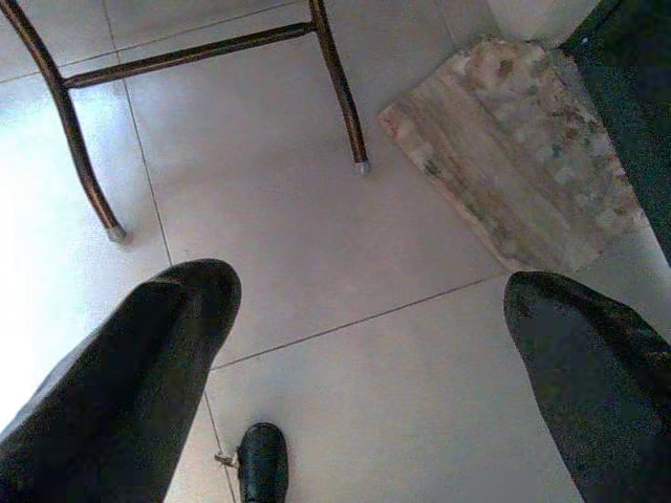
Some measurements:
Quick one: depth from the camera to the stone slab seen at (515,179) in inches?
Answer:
26.6 inches.
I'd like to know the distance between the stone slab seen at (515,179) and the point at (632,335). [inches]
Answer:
26.2 inches.
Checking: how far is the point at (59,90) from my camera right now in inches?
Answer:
20.6 inches.
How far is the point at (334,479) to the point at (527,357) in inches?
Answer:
22.8 inches.
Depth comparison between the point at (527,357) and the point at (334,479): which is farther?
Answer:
The point at (334,479).
